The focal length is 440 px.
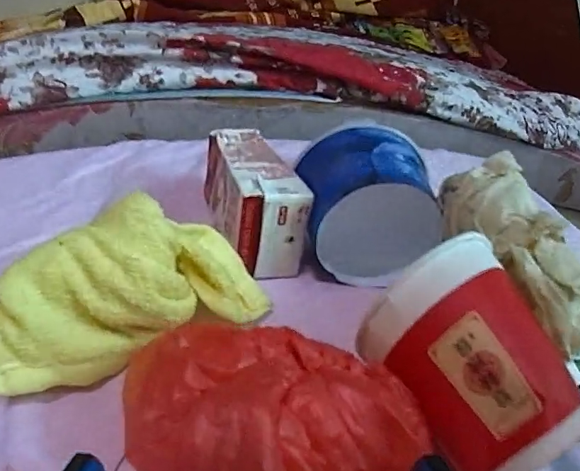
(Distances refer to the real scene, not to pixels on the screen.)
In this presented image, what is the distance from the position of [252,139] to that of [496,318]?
0.650 ft

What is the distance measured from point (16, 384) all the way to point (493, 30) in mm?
1684

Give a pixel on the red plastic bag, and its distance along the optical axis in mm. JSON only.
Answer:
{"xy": [268, 428], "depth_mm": 96}

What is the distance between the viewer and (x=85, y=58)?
41.3cm

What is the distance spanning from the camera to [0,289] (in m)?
0.136

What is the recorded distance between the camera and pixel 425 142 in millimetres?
550

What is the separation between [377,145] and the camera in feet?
0.732

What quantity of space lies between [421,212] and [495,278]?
0.245ft

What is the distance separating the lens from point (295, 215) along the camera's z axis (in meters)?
0.215

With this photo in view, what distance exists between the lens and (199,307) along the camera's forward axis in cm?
18.0

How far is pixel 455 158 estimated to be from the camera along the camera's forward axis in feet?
1.618

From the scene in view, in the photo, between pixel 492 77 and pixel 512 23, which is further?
pixel 512 23

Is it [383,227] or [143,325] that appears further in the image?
[383,227]

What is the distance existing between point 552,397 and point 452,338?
0.130 feet

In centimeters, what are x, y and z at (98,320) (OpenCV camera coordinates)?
(-7.3, 3.0, 15.2)

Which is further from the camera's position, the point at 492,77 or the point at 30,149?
the point at 492,77

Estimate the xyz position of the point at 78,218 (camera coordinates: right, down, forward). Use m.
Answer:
(-0.139, -0.017, 0.265)

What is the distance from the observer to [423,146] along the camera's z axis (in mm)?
552
